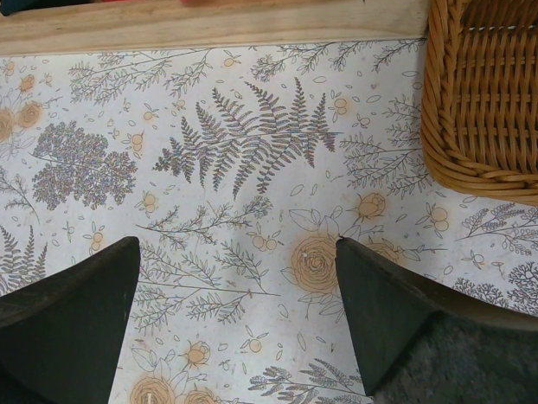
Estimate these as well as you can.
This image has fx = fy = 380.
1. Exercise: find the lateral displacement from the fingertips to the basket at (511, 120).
179 millimeters to the right
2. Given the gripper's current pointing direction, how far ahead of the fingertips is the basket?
115 millimeters
